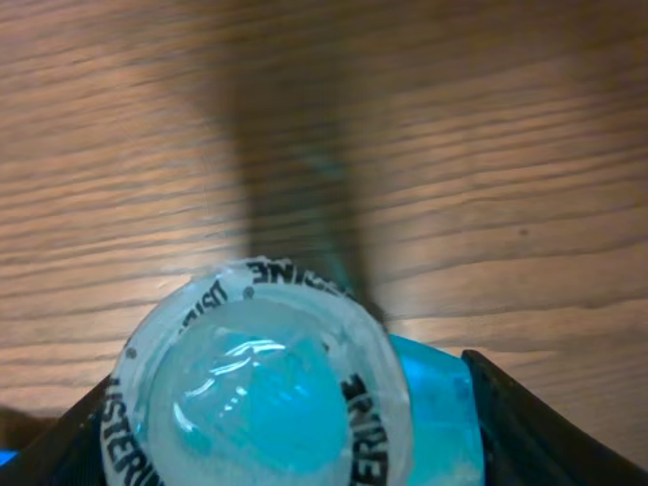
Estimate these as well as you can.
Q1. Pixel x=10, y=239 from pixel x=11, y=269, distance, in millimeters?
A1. 14 millimeters

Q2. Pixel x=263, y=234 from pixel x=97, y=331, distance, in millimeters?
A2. 89 millimeters

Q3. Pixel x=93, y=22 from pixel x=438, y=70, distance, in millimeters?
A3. 135 millimeters

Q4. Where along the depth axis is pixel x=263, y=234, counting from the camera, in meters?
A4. 0.187 meters

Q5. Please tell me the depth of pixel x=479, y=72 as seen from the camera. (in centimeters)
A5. 17.8 centimeters

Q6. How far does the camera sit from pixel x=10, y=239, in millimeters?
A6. 177 millimeters

